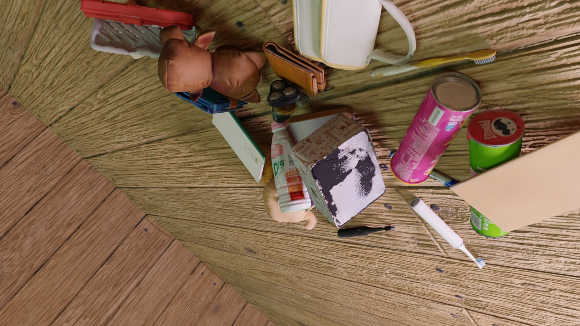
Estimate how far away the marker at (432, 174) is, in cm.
76.5
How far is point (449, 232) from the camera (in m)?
0.862
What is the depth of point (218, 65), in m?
0.710
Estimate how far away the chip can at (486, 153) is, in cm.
64.6
